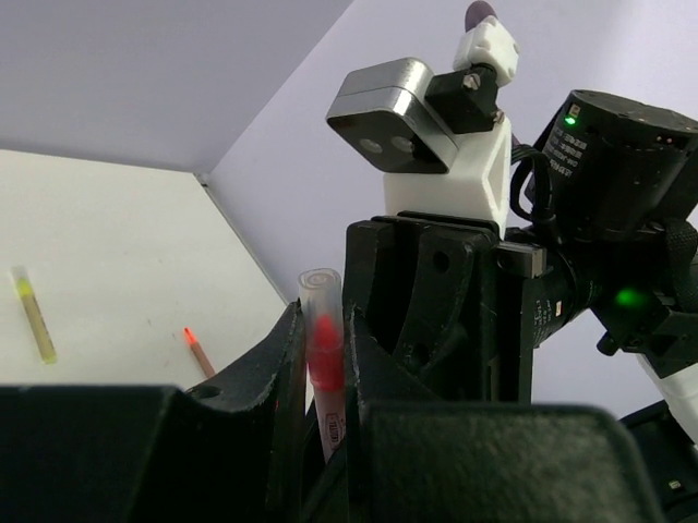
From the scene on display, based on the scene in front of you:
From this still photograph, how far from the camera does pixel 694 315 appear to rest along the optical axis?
0.204 meters

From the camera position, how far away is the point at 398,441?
1.34 inches

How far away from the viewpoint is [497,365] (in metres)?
0.162

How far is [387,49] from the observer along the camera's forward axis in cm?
74.7

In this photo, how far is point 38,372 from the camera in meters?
0.418

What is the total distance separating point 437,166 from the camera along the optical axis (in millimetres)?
164

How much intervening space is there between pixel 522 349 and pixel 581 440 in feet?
0.444

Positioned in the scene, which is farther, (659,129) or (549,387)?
(549,387)

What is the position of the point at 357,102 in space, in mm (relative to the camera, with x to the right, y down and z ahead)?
(4, -60, 157)

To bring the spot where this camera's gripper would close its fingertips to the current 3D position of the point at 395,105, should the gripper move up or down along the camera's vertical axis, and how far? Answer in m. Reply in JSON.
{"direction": "up", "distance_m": 0.071}

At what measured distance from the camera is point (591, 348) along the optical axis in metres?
0.659

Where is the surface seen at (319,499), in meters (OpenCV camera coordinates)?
(-0.009, 0.077, 0.139)

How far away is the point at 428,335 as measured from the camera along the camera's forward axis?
0.480 feet

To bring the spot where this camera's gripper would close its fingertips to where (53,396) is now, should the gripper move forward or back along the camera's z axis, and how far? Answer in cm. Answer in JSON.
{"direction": "back", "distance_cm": 11.4}

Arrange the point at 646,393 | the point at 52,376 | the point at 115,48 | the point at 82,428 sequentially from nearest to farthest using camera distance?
the point at 82,428, the point at 52,376, the point at 115,48, the point at 646,393

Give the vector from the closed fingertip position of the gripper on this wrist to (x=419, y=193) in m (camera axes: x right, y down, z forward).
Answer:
(0.036, -0.048, 0.031)

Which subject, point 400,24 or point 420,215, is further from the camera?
point 400,24

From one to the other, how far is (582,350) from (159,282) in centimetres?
65.1

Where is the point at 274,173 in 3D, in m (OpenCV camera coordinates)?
(-0.148, -0.183, 0.863)

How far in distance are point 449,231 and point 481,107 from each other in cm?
4.4

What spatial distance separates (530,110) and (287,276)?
530mm

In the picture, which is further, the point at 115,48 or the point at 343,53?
the point at 343,53

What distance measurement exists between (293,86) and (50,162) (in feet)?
1.442

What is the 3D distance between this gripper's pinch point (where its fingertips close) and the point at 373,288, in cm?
2.6

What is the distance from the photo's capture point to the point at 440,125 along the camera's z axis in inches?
6.10

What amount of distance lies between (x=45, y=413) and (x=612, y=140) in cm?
20.2

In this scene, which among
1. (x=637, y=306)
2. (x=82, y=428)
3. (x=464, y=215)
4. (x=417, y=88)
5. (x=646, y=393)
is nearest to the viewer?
(x=82, y=428)
